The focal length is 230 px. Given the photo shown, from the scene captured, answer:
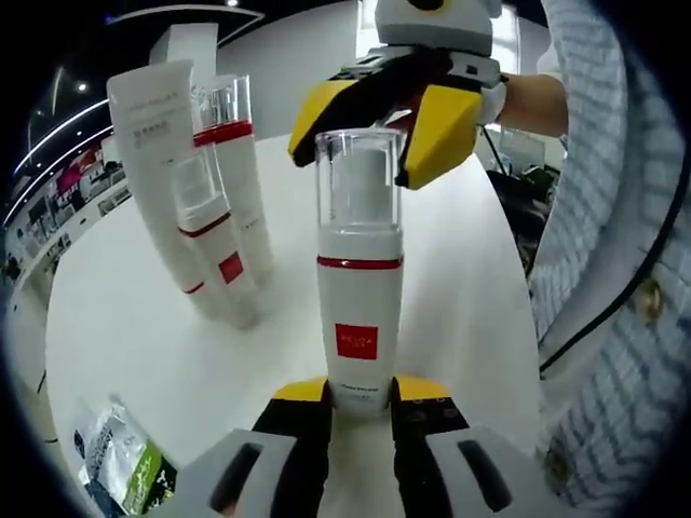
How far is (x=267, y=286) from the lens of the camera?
0.173 meters

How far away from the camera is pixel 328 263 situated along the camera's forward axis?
0.231 ft

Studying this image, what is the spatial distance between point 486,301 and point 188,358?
234mm

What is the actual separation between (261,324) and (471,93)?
0.549ft

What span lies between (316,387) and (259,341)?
0.062 metres

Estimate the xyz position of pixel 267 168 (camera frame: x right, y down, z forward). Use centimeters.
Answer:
(-21.6, -25.3, 48.2)

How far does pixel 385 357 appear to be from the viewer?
0.082m

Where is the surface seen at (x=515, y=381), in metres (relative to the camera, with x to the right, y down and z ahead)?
(0.105, 0.071, 0.110)

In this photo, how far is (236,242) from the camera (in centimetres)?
11.8

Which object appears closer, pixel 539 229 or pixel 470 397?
pixel 470 397

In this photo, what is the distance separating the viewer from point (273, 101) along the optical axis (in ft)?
7.013

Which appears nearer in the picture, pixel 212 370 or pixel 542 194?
pixel 212 370

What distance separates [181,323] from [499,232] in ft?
1.220

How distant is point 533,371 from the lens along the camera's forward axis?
0.113 meters

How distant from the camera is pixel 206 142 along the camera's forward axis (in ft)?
0.338

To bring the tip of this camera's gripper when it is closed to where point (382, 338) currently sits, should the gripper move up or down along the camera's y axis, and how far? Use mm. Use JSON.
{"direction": "up", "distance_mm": 28}

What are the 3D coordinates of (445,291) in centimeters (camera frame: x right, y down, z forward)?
(7.3, 1.6, 17.7)

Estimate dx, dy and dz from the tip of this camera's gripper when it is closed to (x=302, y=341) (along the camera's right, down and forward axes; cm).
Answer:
(-3.1, -0.7, 1.2)

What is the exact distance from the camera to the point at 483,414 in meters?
0.096

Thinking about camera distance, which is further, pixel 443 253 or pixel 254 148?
pixel 443 253

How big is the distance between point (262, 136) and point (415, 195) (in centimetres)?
304.7

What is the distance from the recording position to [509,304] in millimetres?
164

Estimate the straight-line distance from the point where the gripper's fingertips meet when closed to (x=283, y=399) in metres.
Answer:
0.052

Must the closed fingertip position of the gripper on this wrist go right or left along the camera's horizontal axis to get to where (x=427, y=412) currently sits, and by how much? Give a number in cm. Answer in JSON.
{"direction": "right", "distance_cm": 2.9}

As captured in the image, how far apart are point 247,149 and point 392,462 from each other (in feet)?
0.677

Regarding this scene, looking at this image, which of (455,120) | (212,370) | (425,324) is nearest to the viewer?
(455,120)

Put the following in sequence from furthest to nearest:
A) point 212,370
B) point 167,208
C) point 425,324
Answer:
1. point 425,324
2. point 212,370
3. point 167,208
